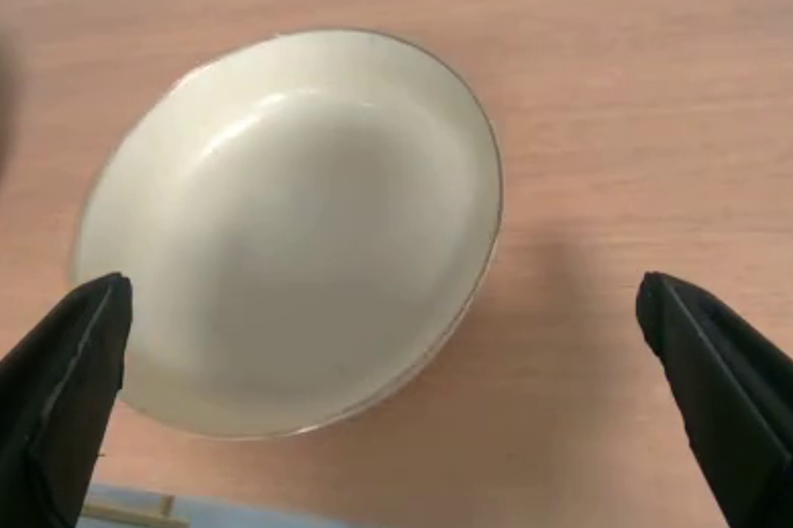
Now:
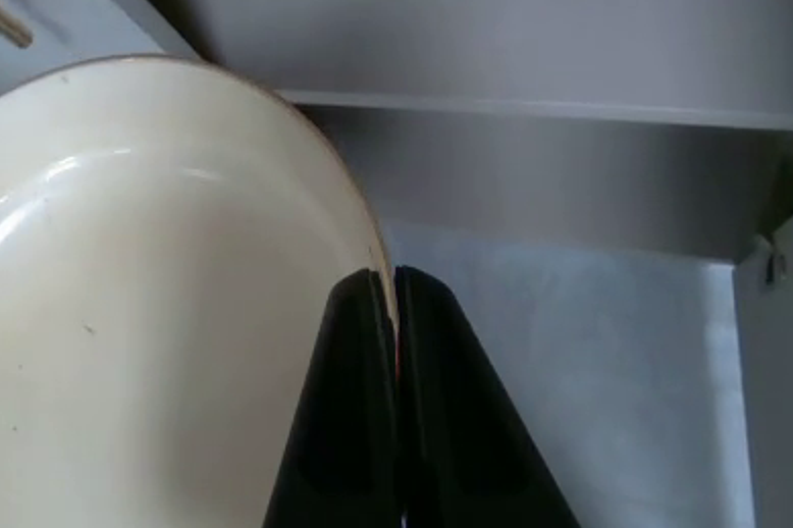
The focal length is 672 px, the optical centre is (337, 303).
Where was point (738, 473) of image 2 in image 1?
out of view
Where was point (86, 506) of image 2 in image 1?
out of view
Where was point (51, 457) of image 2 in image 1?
out of view
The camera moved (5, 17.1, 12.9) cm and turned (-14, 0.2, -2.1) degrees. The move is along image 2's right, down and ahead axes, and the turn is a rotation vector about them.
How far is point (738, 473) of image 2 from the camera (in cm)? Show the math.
Match in image 1: out of view, so can't triangulate
Estimated depth ≈ 69.3 cm
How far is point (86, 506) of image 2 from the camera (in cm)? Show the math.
Match in image 1: out of view, so can't triangulate
Estimated depth ≈ 14.9 cm
